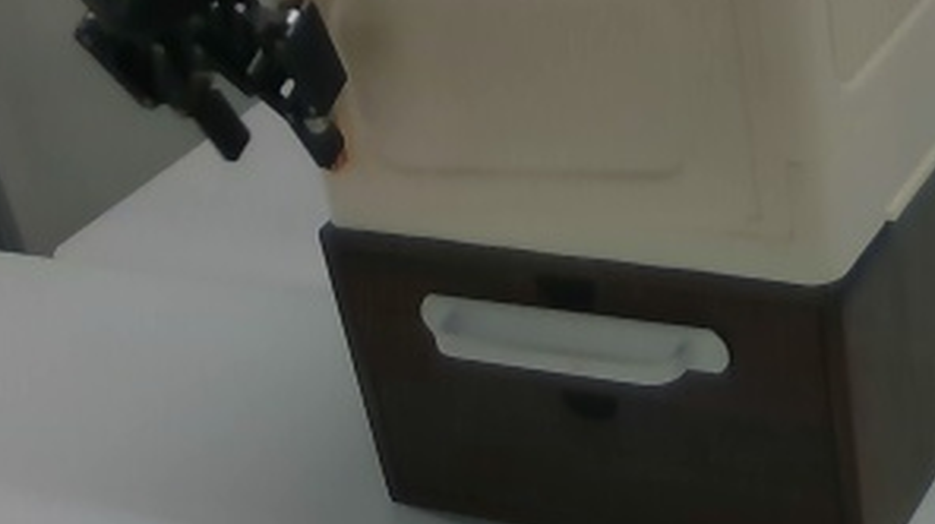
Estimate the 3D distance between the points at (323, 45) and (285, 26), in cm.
3.2
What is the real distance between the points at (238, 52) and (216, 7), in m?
0.03
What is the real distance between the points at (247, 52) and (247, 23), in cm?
2.1
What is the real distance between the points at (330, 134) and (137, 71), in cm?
10.7
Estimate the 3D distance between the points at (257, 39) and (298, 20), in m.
0.04
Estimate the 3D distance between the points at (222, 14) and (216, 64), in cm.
3.3
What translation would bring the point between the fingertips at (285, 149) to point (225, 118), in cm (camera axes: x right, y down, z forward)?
-3.2, -1.7, -0.3
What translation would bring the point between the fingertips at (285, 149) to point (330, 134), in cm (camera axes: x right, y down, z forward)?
3.0, -0.3, -3.3
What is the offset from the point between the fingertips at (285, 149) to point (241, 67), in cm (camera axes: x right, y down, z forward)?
-0.6, -3.0, -7.9
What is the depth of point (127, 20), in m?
0.92
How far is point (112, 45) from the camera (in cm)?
99.6
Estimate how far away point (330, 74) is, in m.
0.98
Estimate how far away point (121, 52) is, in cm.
100.3
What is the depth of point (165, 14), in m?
0.92
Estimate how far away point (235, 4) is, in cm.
94.3
